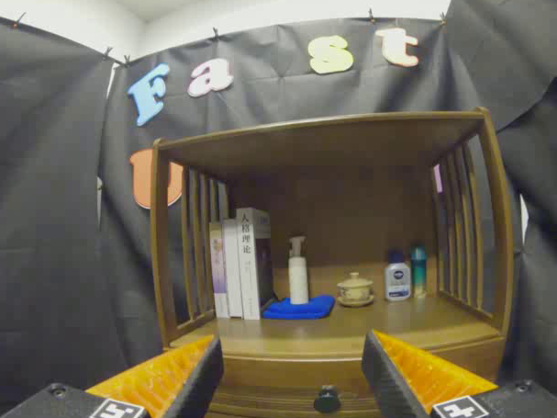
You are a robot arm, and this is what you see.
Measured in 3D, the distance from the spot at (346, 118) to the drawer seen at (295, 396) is 46.3 cm.
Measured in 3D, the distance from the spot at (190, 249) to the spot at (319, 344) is 30.7 cm.
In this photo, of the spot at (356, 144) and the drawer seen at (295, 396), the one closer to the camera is the drawer seen at (295, 396).
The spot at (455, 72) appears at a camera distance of 112.6 cm.
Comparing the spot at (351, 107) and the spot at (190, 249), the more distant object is the spot at (351, 107).
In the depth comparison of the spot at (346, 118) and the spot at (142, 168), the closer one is the spot at (346, 118).
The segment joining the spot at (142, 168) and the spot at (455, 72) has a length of 157.0 cm.
